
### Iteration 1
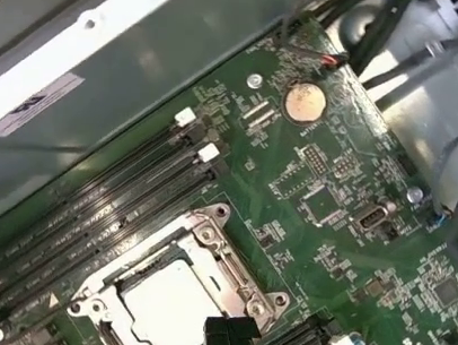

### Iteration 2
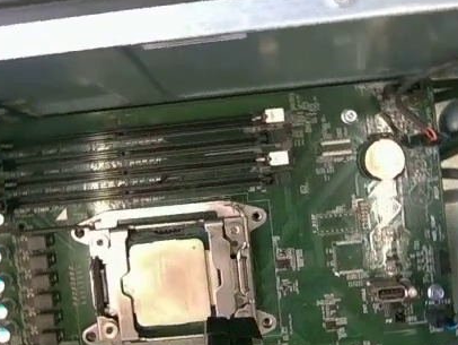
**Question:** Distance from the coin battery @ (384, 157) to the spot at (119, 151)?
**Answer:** about 13.7 centimeters

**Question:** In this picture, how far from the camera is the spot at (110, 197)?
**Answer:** about 23.7 centimeters

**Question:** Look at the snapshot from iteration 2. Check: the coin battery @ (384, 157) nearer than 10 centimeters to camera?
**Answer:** no

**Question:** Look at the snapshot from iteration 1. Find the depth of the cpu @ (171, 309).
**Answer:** about 23.3 centimeters

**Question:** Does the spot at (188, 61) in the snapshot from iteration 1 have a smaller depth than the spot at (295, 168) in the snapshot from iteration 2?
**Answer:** yes

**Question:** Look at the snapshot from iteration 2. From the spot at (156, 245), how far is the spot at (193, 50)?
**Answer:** about 12.2 centimeters

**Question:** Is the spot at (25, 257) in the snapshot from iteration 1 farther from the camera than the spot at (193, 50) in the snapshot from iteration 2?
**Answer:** yes

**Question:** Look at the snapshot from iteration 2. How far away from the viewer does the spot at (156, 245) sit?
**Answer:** about 23.0 centimeters

